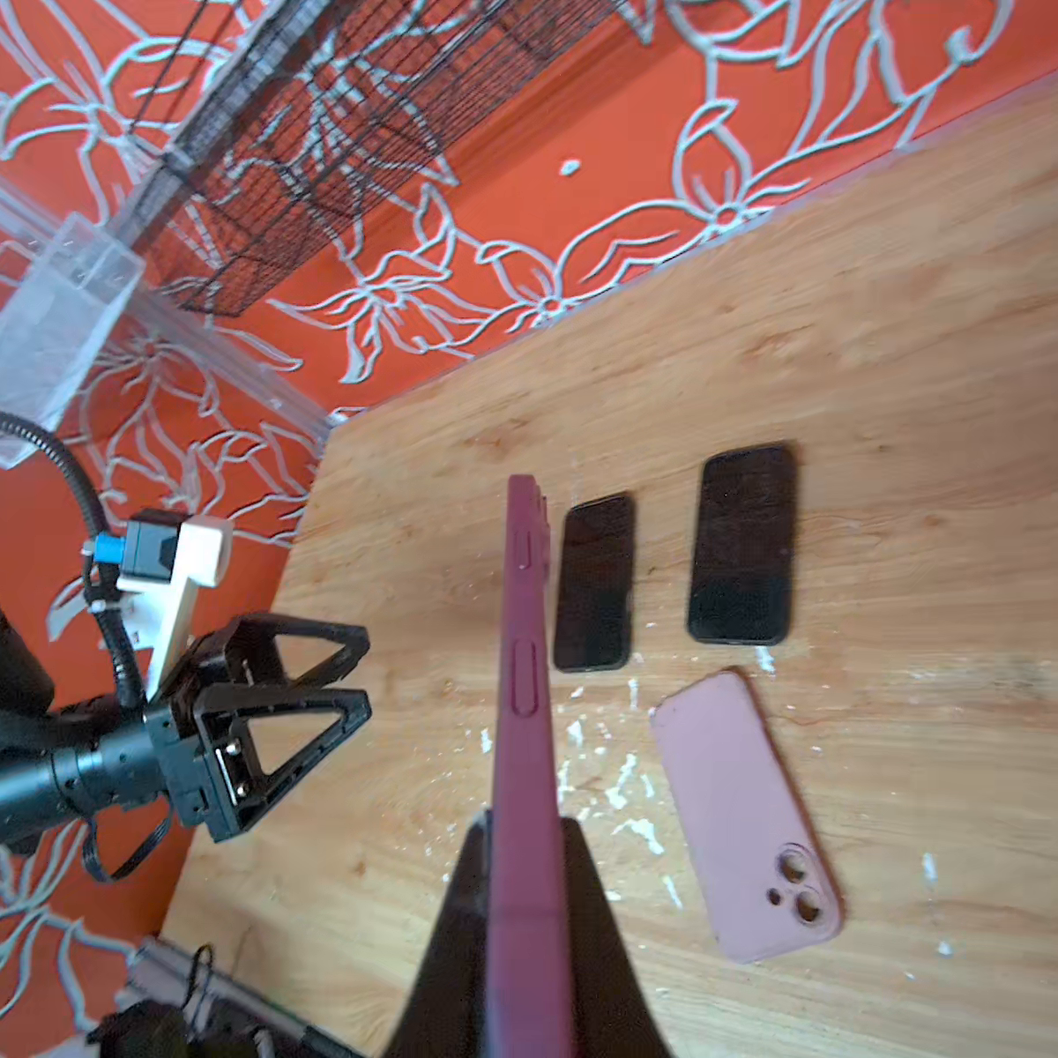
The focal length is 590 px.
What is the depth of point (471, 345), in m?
0.855
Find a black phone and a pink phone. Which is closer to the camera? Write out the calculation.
Black phone: pixel (746, 516), depth: about 45.7 cm
Pink phone: pixel (769, 890), depth: about 35.1 cm
Compare the depths: 35.1 < 45.7
Answer: pink phone
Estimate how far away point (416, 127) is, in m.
0.602
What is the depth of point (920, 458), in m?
0.405
